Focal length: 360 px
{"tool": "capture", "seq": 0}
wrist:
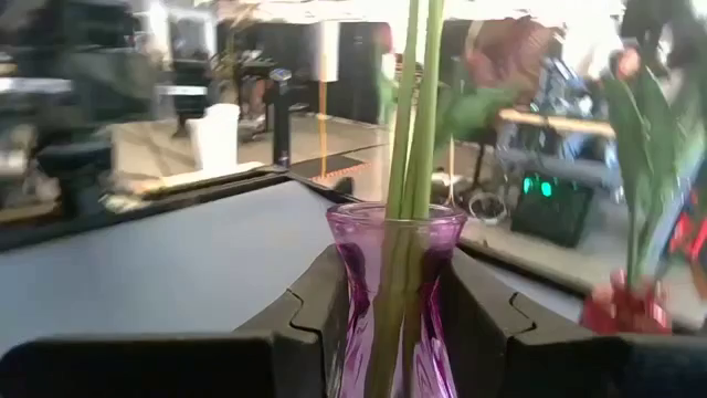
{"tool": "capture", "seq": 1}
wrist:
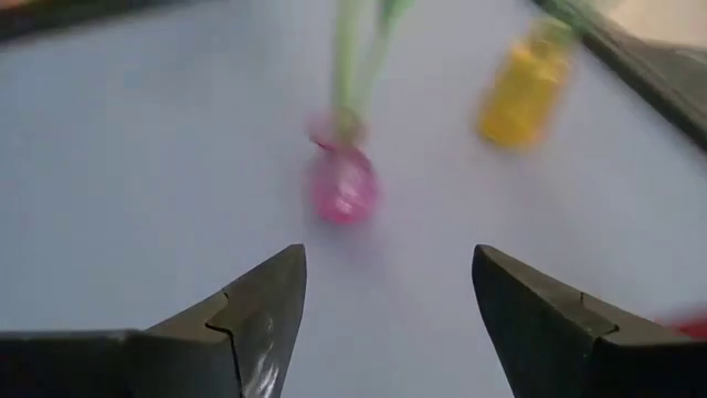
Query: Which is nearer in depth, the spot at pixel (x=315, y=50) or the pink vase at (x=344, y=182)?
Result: The pink vase at (x=344, y=182)
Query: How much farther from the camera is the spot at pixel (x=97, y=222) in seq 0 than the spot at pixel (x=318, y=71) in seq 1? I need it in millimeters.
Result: 103 millimetres
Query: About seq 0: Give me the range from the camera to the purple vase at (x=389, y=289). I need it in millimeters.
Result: Around 93 millimetres
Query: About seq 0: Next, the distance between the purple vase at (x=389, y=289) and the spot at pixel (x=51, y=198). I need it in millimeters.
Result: Around 629 millimetres
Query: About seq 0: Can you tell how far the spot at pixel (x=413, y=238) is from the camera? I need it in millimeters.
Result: Around 91 millimetres
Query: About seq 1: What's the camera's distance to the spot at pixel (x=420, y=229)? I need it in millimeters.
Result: Around 328 millimetres
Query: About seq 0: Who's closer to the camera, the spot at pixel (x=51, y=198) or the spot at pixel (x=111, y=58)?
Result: The spot at pixel (x=111, y=58)
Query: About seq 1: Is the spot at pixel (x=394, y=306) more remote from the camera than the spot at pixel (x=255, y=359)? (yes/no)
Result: Yes
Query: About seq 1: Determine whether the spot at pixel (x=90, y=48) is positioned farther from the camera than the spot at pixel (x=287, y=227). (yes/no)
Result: Yes
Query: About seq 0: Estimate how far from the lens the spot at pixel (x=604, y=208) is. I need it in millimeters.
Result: Around 2843 millimetres
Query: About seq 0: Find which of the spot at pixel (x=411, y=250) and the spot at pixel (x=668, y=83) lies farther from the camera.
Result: The spot at pixel (x=668, y=83)
